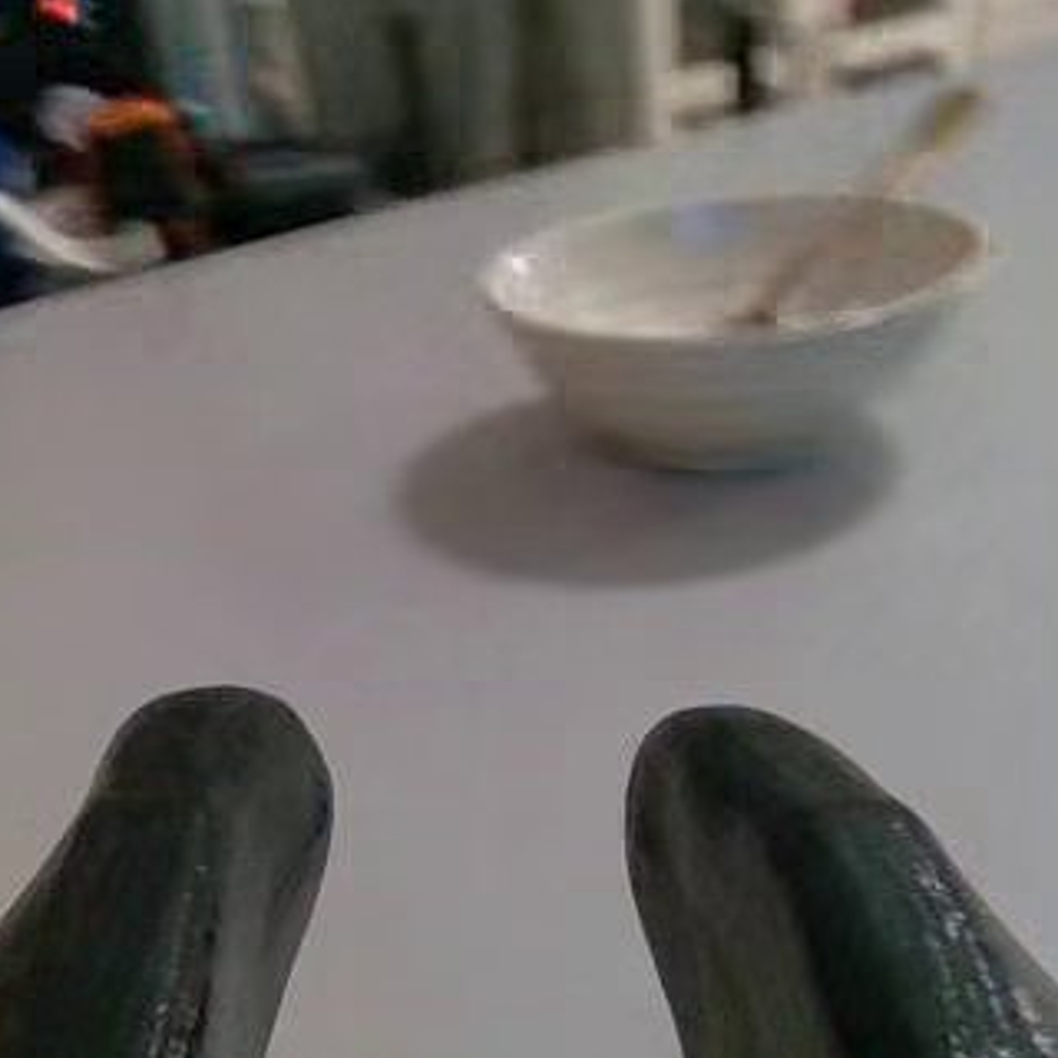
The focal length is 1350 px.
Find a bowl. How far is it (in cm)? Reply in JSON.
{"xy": [623, 305], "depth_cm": 49.1}
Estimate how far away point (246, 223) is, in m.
0.859
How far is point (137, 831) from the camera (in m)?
0.075
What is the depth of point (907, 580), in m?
0.373
